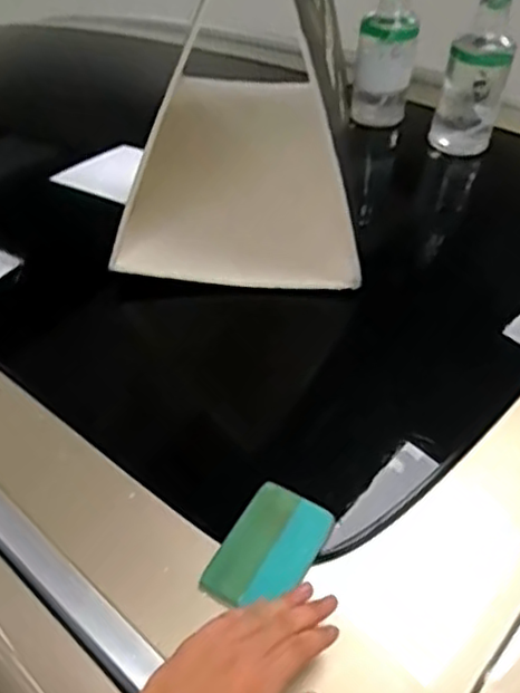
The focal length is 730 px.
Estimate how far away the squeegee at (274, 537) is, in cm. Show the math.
Opposite edges: (298, 494), (228, 606)
Real size ≈ 11.9 cm
Apparent size = √((298 - 228)² + (606 - 494)²) = 132 px
Depth = focal length × real size / apparent size = 730 × 11.9 / 132 = 65.8 cm
